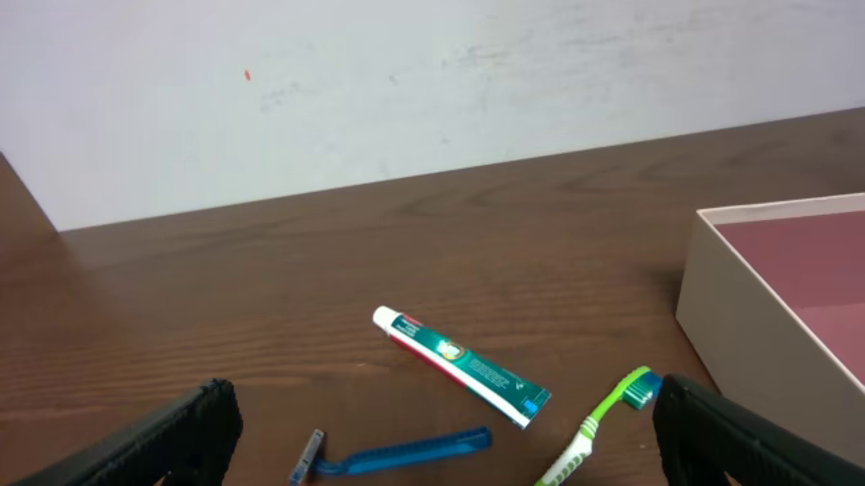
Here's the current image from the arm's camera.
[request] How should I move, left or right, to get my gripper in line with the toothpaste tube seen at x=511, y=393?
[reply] right
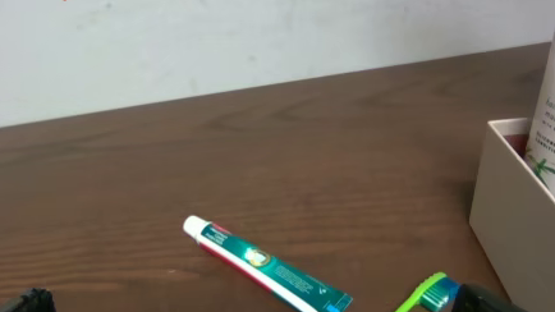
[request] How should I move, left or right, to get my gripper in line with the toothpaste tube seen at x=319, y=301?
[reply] right
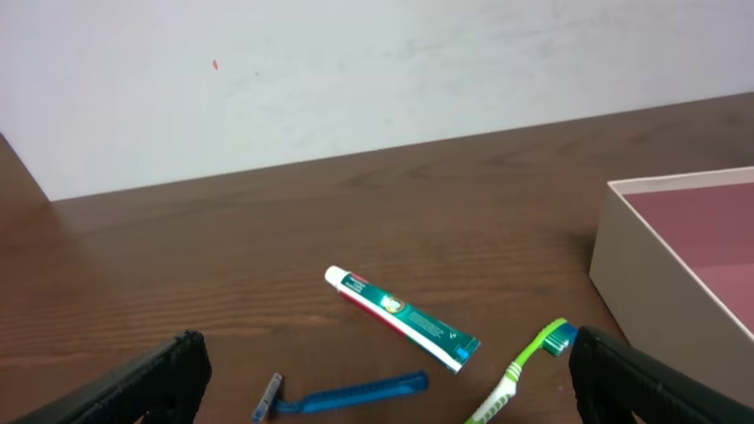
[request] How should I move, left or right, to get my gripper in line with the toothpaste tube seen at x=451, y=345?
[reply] right
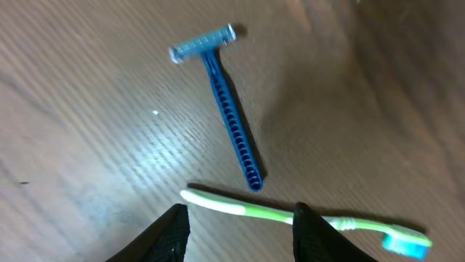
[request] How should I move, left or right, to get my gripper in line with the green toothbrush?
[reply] right
